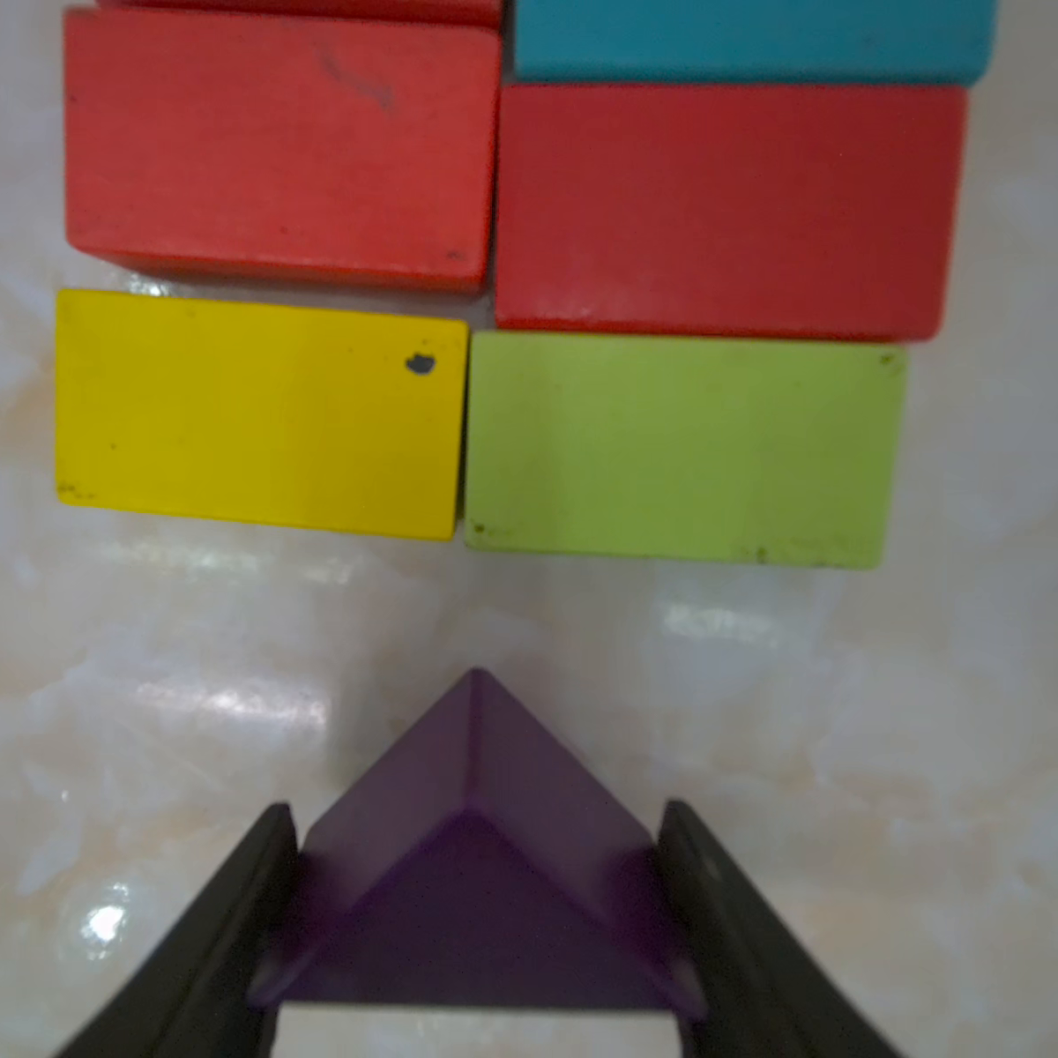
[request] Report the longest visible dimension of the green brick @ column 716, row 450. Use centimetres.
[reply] approximately 6.1 centimetres
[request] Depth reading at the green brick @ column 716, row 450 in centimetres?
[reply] approximately 8.5 centimetres
